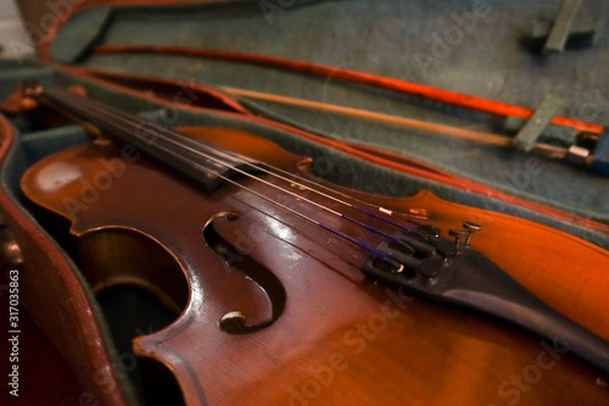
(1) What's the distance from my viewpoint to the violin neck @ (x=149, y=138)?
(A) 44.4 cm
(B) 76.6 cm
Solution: (A) 44.4 cm
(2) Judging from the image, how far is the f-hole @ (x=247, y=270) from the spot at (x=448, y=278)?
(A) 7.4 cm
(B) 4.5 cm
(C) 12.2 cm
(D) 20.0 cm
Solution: (C) 12.2 cm
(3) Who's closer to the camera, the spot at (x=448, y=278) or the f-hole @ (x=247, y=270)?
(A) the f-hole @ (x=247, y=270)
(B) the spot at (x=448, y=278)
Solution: (B) the spot at (x=448, y=278)
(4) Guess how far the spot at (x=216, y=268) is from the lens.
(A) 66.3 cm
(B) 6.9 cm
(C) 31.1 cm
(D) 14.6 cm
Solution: (C) 31.1 cm
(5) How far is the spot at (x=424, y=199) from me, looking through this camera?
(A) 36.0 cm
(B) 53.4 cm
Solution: (A) 36.0 cm
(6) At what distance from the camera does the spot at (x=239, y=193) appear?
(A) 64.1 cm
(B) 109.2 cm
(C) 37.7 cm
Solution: (C) 37.7 cm
